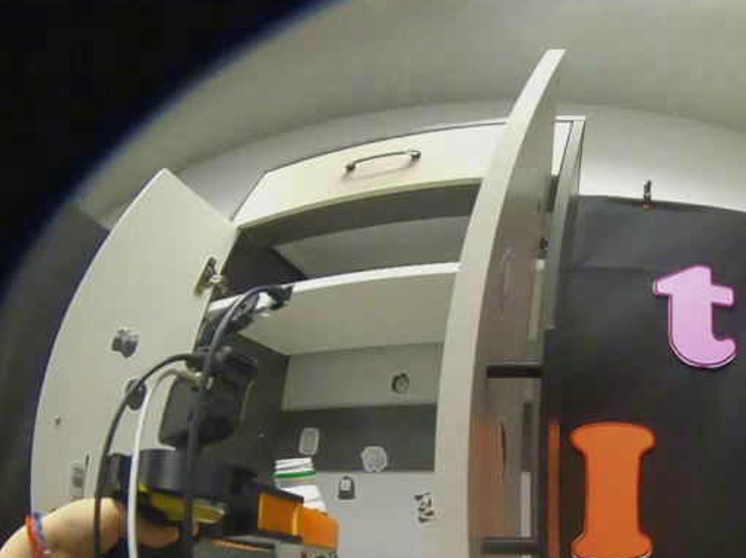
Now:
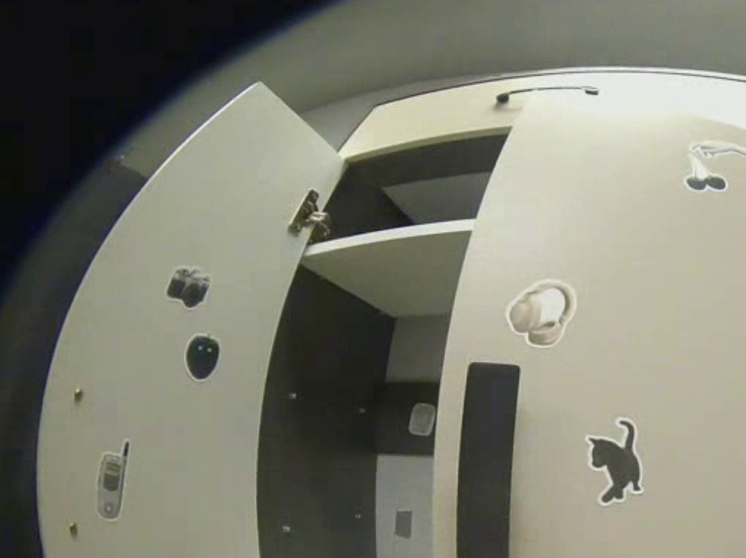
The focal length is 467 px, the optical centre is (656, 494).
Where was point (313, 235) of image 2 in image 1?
[213, 295]
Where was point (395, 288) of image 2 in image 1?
[293, 331]
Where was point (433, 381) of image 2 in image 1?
[318, 409]
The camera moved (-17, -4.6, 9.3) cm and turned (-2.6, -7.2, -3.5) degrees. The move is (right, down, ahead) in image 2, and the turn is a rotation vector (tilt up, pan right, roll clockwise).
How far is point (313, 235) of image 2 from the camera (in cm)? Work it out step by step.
Same point in image 1: (213, 295)
Lens distortion: too large to triangulate
Depth by eye ≈ 32.4 cm
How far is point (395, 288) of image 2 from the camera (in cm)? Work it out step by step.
Same point in image 1: (293, 331)
Lens distortion: too large to triangulate
Depth by eye ≈ 48.3 cm
